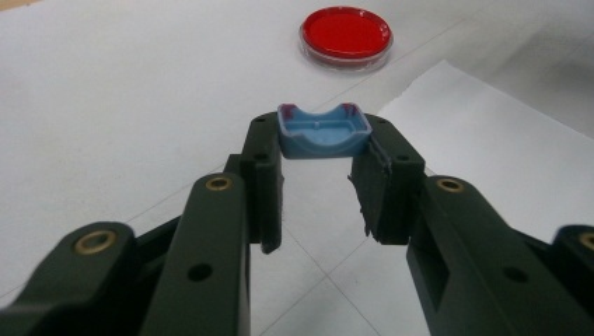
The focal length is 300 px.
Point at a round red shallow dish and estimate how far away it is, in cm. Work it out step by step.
Location: (345, 32)
Endpoints: (301, 33), (391, 33)
Span in the image = 391 - 301 = 90 px
True span ≈ 7.6 cm
Distance = focal length · true span / span in the image = 300 · 7.6 / 90 = 25.3 cm
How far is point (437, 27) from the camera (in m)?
0.290
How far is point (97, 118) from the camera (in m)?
0.212
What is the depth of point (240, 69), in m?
0.247
